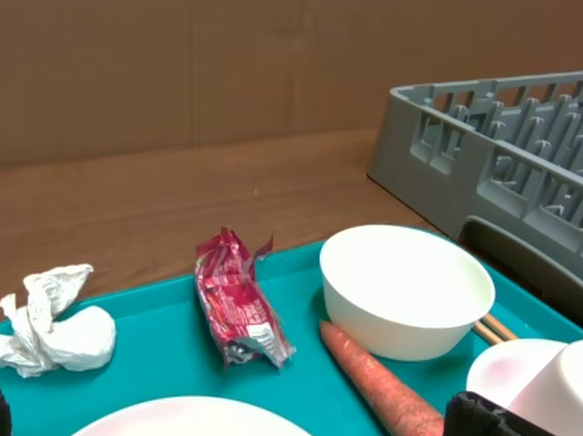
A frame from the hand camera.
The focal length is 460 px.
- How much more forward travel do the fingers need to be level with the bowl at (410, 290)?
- about 22.8 cm
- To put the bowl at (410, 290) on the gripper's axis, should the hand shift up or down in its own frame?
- down
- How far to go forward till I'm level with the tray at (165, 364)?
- about 17.3 cm
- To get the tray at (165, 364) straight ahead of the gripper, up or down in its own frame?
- down
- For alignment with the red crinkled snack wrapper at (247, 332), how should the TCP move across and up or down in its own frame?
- right: 1.4 cm / down: 12.3 cm
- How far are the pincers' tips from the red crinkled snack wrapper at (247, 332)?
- about 22.9 cm
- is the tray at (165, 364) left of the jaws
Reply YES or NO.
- YES
